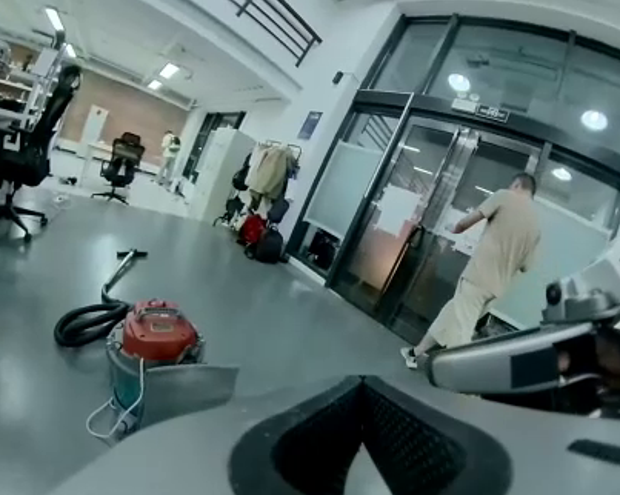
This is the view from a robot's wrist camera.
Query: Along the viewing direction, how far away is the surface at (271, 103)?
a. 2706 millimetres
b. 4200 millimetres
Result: b
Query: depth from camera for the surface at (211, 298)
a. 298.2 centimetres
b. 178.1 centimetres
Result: b
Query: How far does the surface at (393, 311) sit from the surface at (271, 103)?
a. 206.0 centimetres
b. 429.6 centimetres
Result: b
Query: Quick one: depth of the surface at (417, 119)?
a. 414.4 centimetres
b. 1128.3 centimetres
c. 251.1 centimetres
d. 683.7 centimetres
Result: c
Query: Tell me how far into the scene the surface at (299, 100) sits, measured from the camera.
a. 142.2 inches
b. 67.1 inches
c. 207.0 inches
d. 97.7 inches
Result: a
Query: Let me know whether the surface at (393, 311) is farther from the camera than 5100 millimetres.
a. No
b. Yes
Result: a
